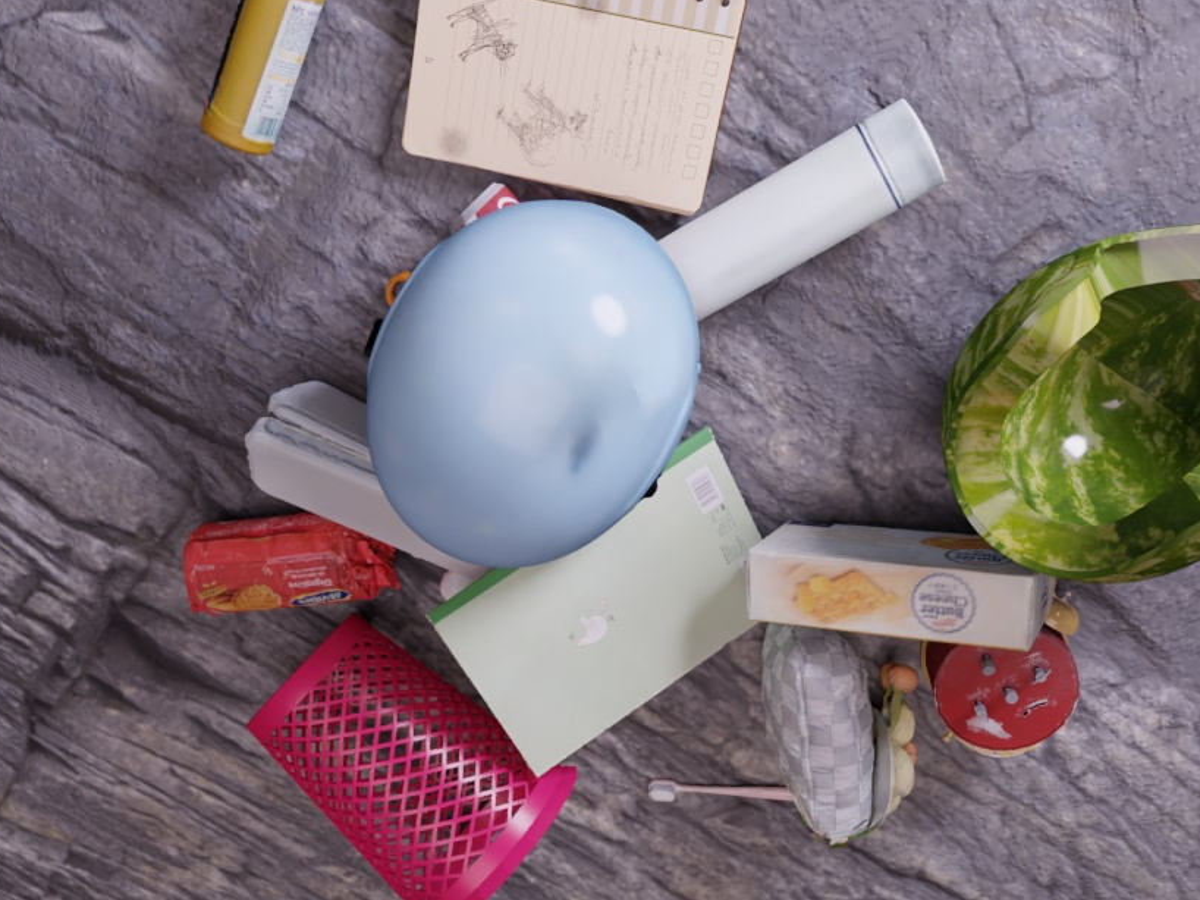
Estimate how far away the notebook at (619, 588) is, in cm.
103.2
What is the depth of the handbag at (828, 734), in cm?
107.9
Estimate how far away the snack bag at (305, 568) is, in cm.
109.0
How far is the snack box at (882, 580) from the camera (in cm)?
99.6
